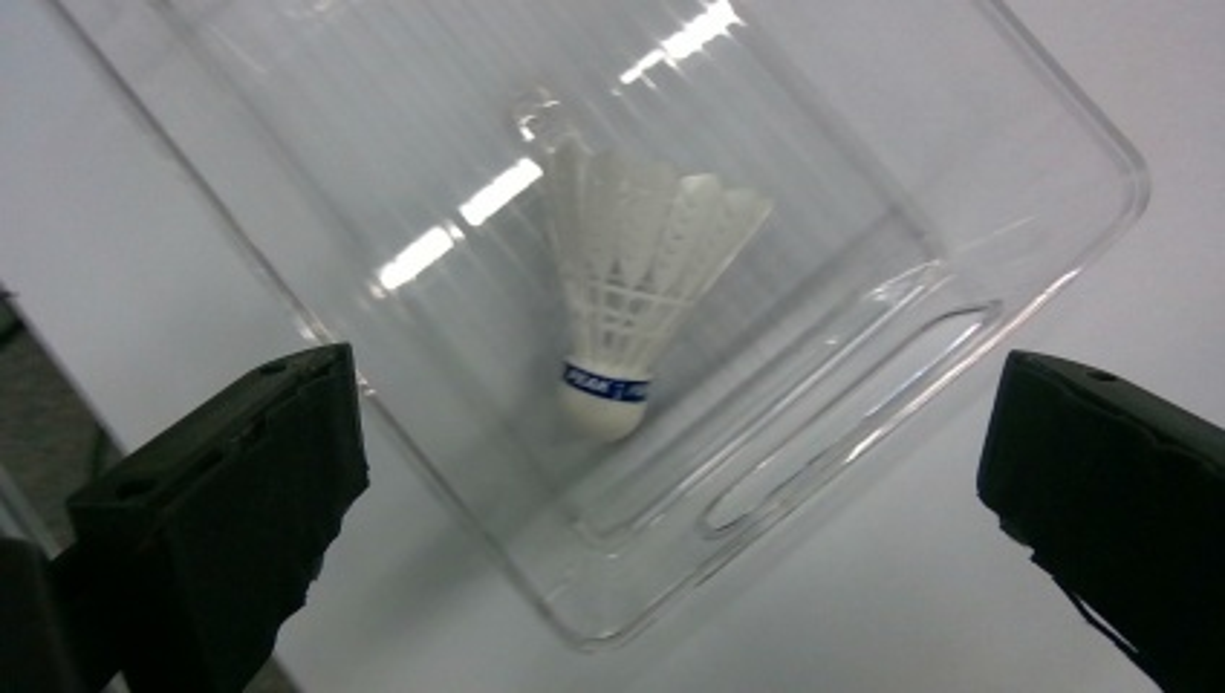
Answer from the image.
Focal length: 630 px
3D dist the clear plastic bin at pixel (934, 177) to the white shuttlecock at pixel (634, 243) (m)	0.109
